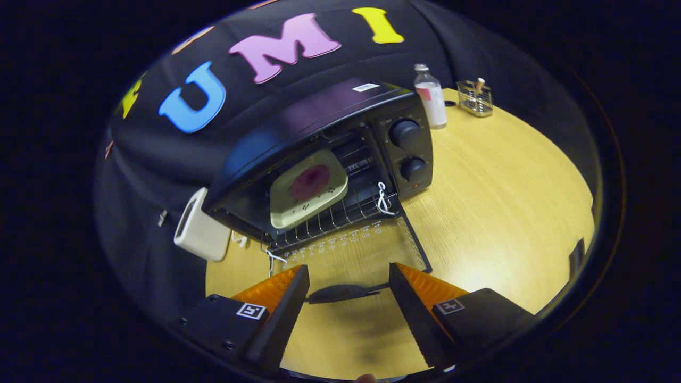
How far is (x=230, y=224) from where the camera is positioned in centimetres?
24.5

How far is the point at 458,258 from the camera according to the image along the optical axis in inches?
7.58

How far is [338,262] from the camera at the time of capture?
0.274 metres

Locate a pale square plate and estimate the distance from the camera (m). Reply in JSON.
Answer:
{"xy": [308, 189], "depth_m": 0.288}

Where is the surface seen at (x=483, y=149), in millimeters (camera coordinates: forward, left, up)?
(271, -296, 120)

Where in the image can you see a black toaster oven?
(319, 149)

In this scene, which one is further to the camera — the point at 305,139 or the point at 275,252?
the point at 275,252

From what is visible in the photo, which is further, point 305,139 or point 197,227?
point 197,227

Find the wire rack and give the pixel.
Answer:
[340,215]

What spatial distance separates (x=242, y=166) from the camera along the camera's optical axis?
19.8 cm

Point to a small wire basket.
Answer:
(475, 98)

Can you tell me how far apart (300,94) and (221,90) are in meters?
0.349

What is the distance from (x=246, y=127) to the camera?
1.932 ft

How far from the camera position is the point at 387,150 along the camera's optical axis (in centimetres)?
19.6

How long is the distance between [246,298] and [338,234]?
0.238 metres

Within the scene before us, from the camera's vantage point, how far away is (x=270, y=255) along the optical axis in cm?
29.7

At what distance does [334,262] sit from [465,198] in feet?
0.833

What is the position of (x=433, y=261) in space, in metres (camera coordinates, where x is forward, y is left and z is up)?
(0.208, -0.124, -0.103)

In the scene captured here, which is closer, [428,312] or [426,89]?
[428,312]

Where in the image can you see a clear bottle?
(431, 98)

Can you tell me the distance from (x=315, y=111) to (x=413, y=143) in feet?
0.436

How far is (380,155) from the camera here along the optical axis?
203 mm
